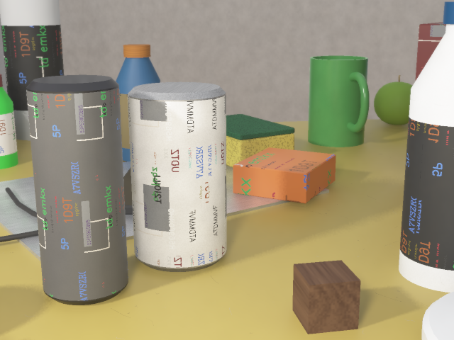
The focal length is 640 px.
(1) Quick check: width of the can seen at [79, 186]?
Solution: 5.2 cm.
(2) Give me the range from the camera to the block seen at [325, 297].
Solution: 34.6 cm.
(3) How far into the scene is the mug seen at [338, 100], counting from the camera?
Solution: 78.9 cm.
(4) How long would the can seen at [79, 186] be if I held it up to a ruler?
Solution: 13.7 cm.
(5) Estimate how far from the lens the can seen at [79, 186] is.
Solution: 36.2 cm.
